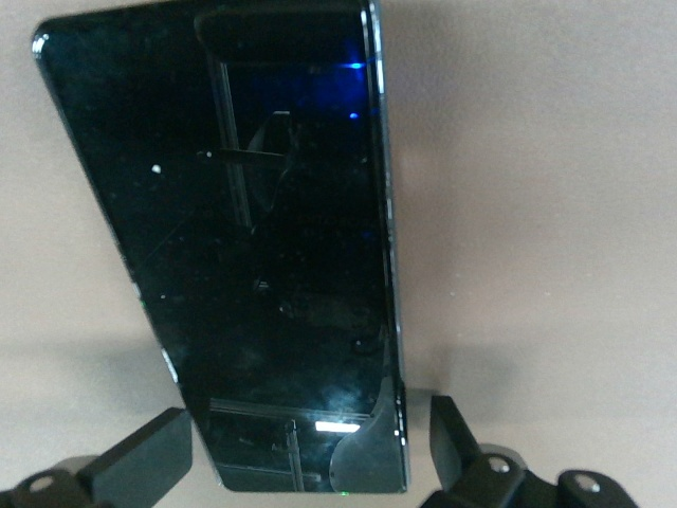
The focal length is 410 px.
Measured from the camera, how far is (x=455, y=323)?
0.429ft

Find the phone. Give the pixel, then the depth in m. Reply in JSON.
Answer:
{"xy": [244, 234], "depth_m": 0.098}

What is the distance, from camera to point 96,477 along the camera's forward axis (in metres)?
0.099

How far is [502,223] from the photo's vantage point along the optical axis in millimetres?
113

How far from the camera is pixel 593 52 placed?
0.092 meters

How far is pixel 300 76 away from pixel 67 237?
8.7 centimetres

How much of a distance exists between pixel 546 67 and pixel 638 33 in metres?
0.020

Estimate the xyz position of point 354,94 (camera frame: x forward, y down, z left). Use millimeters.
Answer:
(81, -32, -3)

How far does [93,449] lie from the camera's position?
16.6cm

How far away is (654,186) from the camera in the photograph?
4.22 inches

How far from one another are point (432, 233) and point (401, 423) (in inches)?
2.45

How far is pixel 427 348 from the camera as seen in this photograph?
13.6cm

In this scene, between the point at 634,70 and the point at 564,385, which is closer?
the point at 634,70

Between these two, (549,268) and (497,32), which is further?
(549,268)

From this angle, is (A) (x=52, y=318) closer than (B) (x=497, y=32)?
No

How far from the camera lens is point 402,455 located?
13.8 cm

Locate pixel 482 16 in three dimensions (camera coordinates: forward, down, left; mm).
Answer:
(89, -53, -31)
